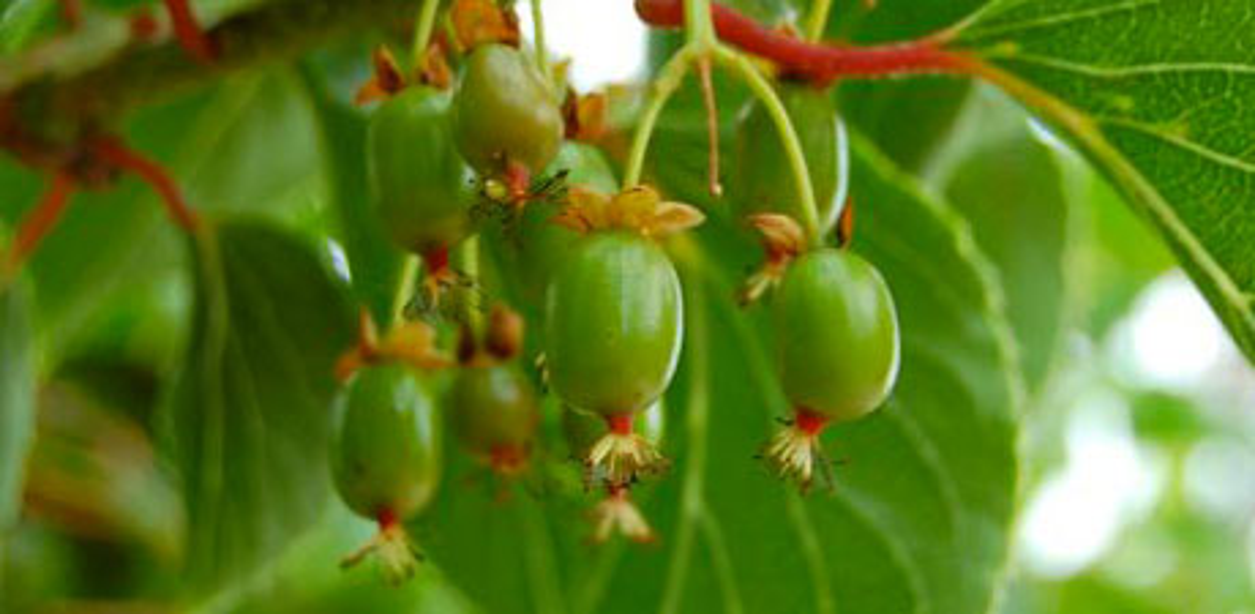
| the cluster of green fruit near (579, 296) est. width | 0.052 m |
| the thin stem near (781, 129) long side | 0.021 m |
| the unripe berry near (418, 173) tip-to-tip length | 0.016 m |
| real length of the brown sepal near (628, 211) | 0.014 m |
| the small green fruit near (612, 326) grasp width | 0.013 m |
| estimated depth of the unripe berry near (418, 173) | 0.294 m |
